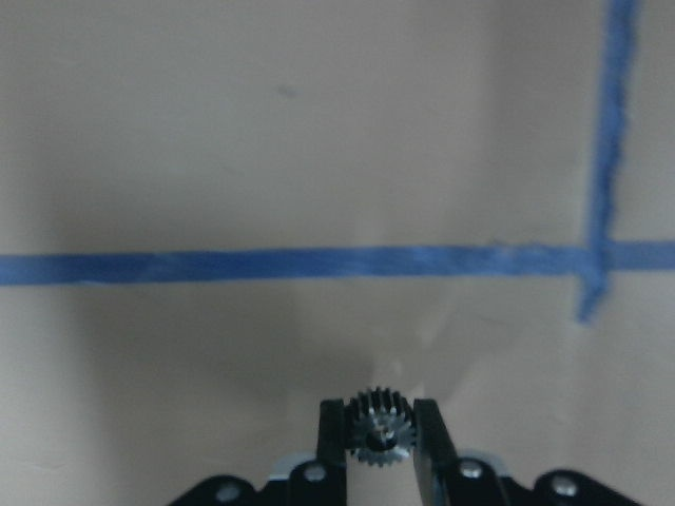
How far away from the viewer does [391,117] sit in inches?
6.77

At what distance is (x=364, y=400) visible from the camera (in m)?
0.156

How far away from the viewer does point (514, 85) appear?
0.167 metres

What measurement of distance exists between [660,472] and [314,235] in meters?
0.179

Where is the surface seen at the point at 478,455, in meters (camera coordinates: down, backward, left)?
(0.050, -0.121, -0.034)

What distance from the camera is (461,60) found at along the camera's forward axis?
16.6 cm

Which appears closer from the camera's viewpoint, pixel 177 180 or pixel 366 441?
pixel 366 441

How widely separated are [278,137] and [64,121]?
0.250 ft

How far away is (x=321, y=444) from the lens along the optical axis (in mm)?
130

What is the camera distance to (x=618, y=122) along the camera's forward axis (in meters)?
0.170

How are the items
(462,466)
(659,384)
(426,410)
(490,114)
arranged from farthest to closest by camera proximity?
(659,384) → (490,114) → (426,410) → (462,466)

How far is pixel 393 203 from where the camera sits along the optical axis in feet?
0.587

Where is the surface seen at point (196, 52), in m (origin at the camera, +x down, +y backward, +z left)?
(-0.070, -0.168, 0.049)

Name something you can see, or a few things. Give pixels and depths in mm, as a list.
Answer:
- small toothed metal bearing gear (380, 431): 142 mm

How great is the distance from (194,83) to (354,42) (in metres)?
0.057

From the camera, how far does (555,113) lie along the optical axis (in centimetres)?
16.9

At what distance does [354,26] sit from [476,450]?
6.64 inches

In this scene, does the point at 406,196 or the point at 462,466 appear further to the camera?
the point at 406,196
